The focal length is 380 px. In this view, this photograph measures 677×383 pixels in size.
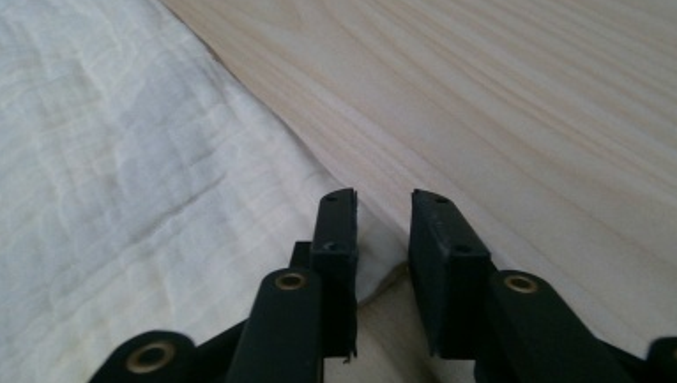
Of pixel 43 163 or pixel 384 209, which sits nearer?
pixel 384 209

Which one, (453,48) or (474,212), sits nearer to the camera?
(474,212)

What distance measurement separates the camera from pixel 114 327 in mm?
112

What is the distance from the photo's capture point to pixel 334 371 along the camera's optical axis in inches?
3.97

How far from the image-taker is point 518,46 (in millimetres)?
144

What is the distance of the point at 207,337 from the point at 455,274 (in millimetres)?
59

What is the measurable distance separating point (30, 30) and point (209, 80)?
0.099 m

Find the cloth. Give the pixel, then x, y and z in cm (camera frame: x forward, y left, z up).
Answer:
[121, 184], at (13.4, 7.6, 0.2)

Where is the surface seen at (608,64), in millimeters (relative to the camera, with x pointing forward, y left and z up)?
(137, -98, 46)

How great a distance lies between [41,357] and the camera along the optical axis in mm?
110

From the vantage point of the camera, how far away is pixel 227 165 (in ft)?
0.438

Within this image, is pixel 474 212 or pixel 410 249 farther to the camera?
pixel 474 212

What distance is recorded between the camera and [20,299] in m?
0.119

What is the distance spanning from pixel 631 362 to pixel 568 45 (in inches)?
4.93

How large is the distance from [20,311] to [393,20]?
166 millimetres

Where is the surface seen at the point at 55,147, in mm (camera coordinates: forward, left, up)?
(145, 106, 17)

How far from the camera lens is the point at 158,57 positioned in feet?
0.528

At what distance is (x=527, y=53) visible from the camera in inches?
5.61
